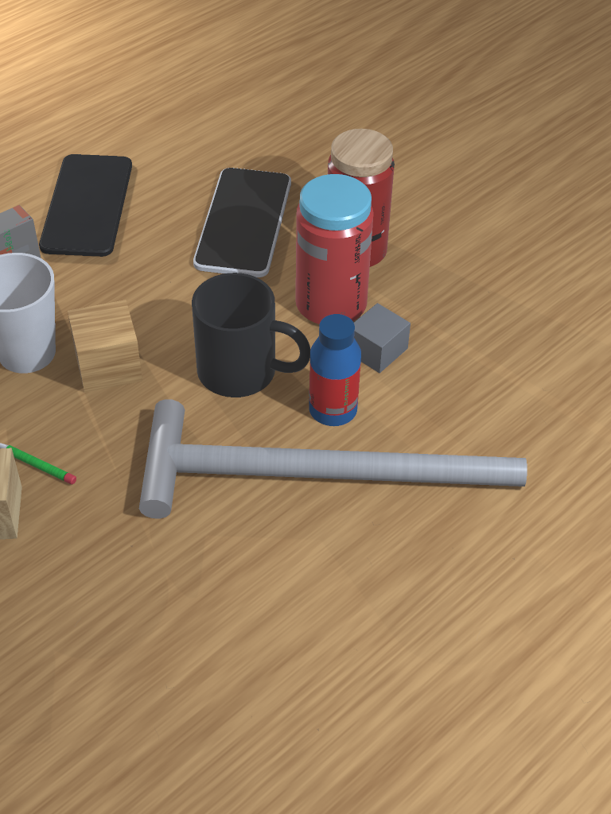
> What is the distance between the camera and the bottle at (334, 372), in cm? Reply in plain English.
About 105.7 cm.
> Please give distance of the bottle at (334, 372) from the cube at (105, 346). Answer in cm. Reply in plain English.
They're about 20.7 cm apart.
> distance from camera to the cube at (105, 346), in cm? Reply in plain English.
Depth: 109.8 cm.
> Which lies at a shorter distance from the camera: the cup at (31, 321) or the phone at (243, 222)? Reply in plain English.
The cup is closer.
